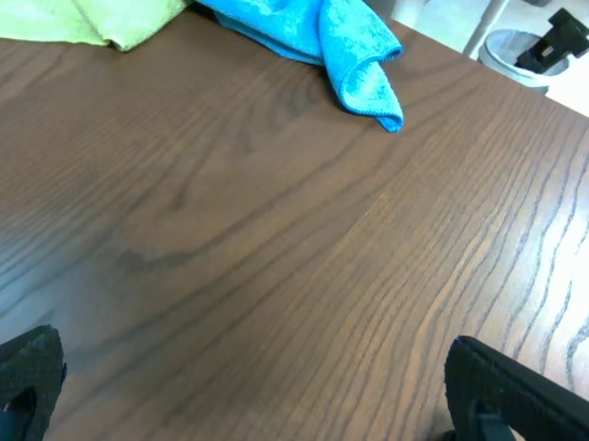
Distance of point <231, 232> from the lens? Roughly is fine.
11 inches
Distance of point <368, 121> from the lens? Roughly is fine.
14 inches
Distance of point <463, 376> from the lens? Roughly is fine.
4 inches
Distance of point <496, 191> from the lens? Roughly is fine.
13 inches
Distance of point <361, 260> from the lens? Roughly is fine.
11 inches
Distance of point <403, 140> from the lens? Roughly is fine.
14 inches
